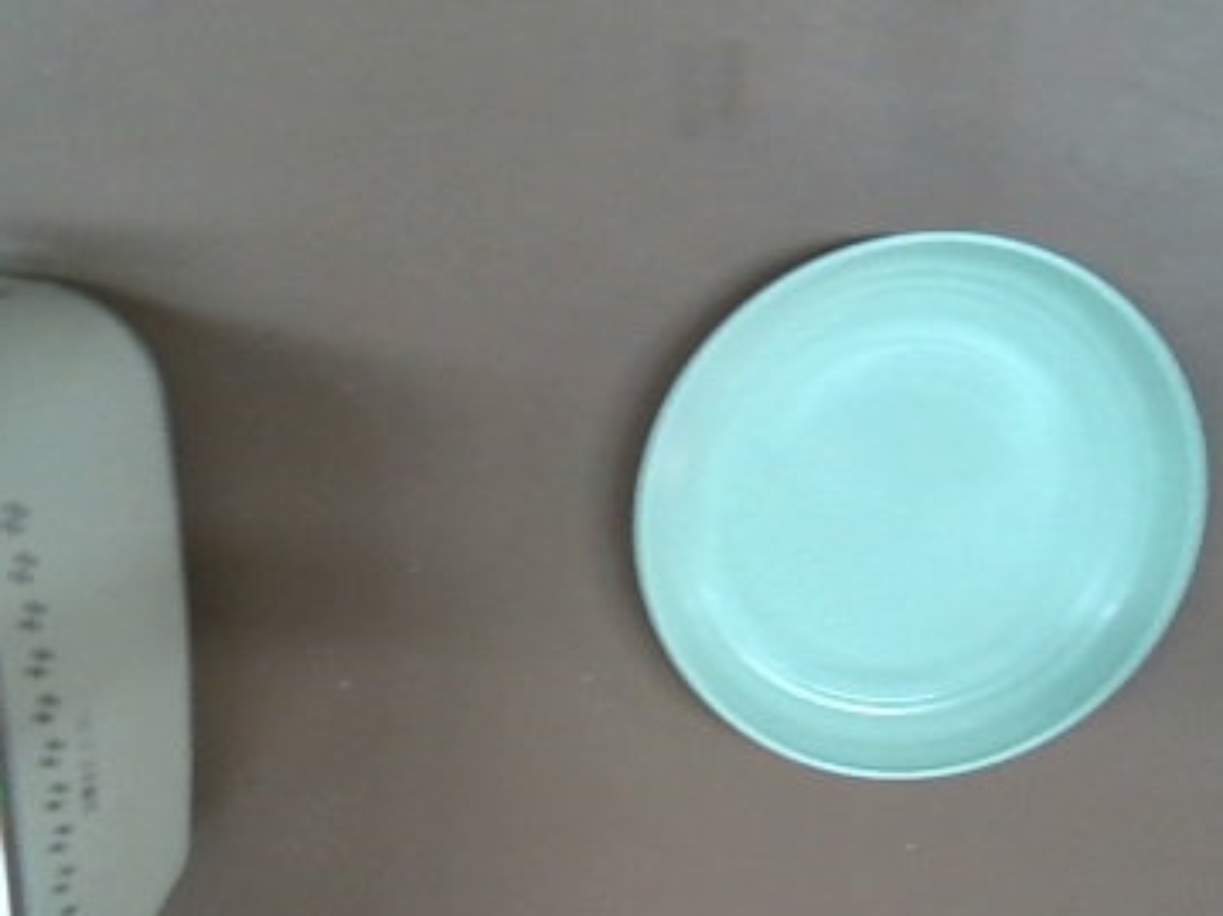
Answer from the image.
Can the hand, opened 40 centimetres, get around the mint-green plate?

yes

